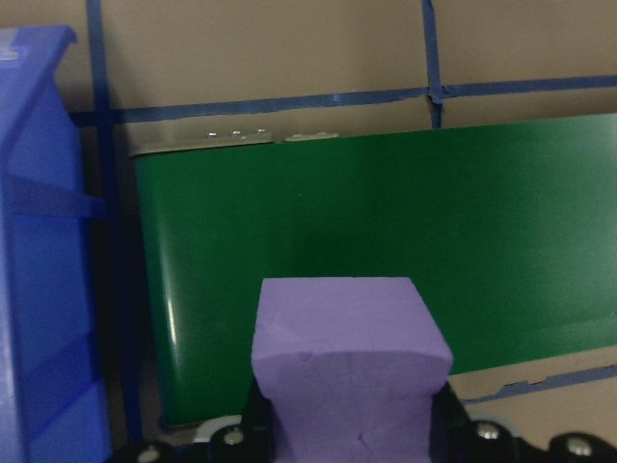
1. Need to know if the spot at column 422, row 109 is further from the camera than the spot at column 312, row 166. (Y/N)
Y
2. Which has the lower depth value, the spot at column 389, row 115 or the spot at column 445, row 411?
the spot at column 445, row 411
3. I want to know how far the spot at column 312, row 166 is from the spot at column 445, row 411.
about 0.164 meters
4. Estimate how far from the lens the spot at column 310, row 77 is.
about 0.328 meters
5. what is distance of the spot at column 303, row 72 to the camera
about 0.327 meters
